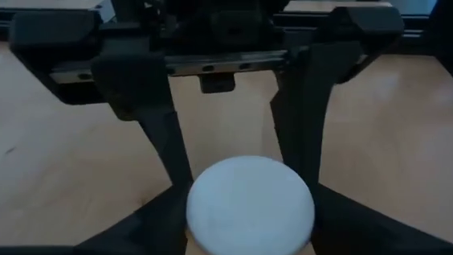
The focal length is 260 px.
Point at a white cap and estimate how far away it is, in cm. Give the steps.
Position in the image: (197, 204)
Opposite edges: (187, 212), (313, 212)
Span in the image = 313 - 187 = 126 px
Physical span ≈ 4.3 cm
Depth = focal length × physical span / span in the image = 260 × 4.3 / 126 = 8.9 cm
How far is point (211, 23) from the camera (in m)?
0.121
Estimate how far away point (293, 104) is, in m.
0.131
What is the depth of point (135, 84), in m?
0.108
